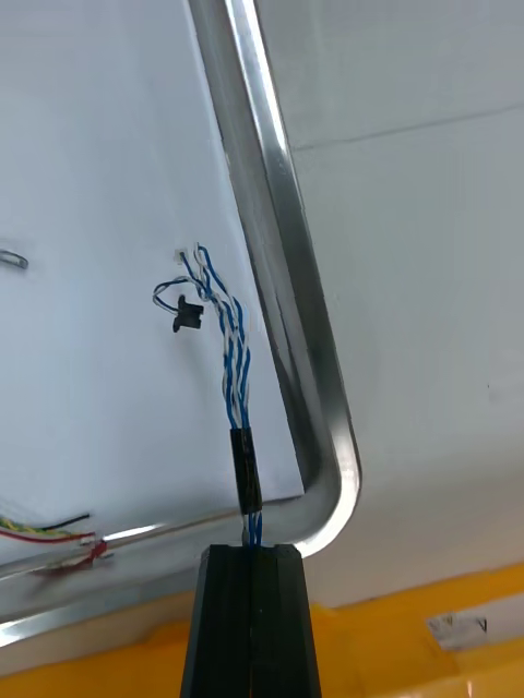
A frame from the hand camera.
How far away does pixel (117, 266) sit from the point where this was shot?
About 194 mm from the camera.
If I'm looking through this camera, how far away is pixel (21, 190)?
It's about 184 mm away.
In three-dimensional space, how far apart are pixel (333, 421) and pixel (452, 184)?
Best guess: 127 mm.
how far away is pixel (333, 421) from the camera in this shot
Roughly 186 mm from the viewpoint.
